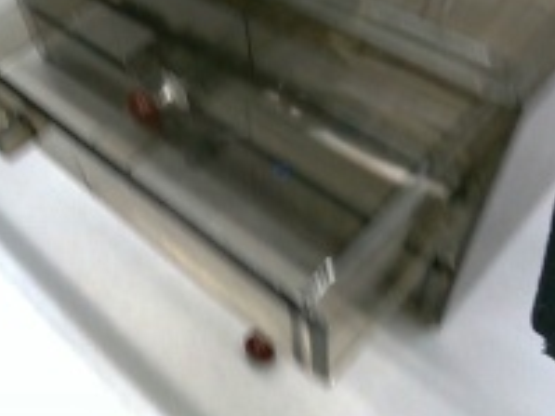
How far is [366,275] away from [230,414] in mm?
95

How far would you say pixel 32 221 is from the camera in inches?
9.64

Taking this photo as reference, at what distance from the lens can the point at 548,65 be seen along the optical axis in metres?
0.13

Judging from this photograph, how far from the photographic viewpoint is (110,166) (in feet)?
0.43

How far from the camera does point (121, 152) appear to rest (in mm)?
266

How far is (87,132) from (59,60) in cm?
5.6

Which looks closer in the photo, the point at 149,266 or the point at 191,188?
the point at 149,266

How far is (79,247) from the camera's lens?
237 mm

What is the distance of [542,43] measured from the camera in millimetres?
136

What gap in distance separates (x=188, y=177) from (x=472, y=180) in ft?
0.45

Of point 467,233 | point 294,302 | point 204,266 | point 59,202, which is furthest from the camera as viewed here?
point 59,202

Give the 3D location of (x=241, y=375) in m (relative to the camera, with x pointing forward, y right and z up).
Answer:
(0.205, -0.013, -0.055)

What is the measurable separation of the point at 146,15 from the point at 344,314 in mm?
142

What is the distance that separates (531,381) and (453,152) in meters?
0.10

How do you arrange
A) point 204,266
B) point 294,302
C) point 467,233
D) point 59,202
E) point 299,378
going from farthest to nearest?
1. point 59,202
2. point 299,378
3. point 467,233
4. point 204,266
5. point 294,302

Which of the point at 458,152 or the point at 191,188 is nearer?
the point at 458,152

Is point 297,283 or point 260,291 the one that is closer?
point 260,291

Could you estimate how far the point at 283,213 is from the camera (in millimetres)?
241

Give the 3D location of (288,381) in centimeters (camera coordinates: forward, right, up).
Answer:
(20.3, 0.3, -5.6)

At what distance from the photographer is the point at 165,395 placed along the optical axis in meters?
0.20

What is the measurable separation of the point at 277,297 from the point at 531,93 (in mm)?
66

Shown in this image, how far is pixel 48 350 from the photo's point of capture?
21.1cm

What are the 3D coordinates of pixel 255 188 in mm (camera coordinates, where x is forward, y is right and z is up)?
(248, -10, 8)
